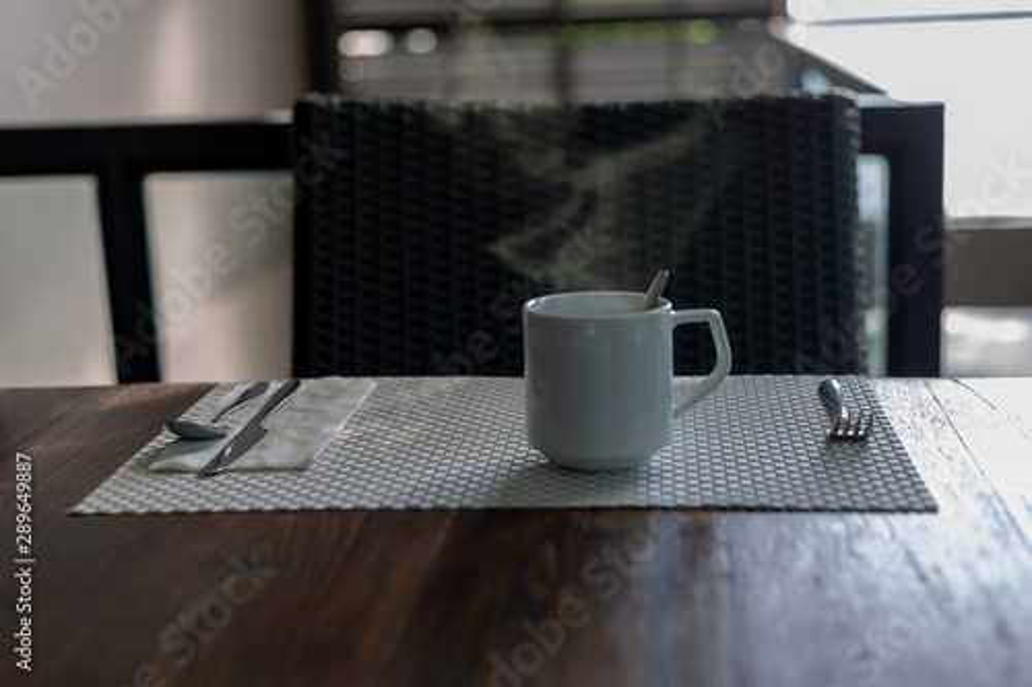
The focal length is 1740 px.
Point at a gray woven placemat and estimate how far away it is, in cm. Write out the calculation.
Location: (512, 475)
Endpoints: (73, 512), (903, 450)
Size in the image = sqrt((903 - 73)^2 + (512 - 450)^2) = 832 px
True size ≈ 43.8 cm
Distance = focal length * true size / size in the image = 1740 * 43.8 / 832 = 91.6 cm
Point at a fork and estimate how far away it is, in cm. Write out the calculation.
Location: (843, 413)
Endpoints: (822, 382), (859, 438)
Size in the image = sqrt((859 - 822)^2 + (438 - 382)^2) = 67 px
True size ≈ 3.8 cm
Distance = focal length * true size / size in the image = 1740 * 3.8 / 67 = 98.7 cm
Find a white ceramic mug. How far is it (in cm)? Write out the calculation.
Location: (607, 376)
Endpoints: (527, 419), (719, 314)
Size in the image = sqrt((719 - 527)^2 + (419 - 314)^2) = 219 px
True size ≈ 11.3 cm
Distance = focal length * true size / size in the image = 1740 * 11.3 / 219 = 89.8 cm
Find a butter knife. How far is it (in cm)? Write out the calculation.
Location: (250, 432)
Endpoints: (207, 475), (300, 380)
Size in the image = sqrt((300 - 207)^2 + (475 - 380)^2) = 133 px
True size ≈ 7.3 cm
Distance = focal length * true size / size in the image = 1740 * 7.3 / 133 = 95.5 cm
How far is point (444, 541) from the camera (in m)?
0.83
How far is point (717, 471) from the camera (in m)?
0.90
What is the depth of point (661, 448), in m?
0.91
